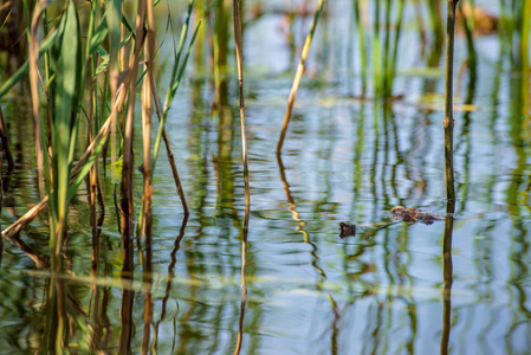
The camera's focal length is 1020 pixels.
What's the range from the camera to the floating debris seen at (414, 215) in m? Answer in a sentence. Along the camera's viewing axis, the floating debris seen at (414, 215) is 1.61 metres out.
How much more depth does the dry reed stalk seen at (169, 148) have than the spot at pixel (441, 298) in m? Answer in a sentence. The depth gap between the spot at pixel (441, 298) and the farther dry reed stalk seen at (169, 148) is 0.23 metres.
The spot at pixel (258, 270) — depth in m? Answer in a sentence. Relative to the camera, the spot at pixel (258, 270) sits at a depth of 1.40 metres.
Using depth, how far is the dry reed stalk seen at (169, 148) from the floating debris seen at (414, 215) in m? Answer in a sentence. Measured in 3D, the distance from the dry reed stalk seen at (169, 148) to the floating debris seen at (414, 215) is 0.40 metres.
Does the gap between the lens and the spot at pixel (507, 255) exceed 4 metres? no
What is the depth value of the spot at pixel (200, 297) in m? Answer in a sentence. From the lens, the spot at pixel (200, 297) is about 1.31 metres away.
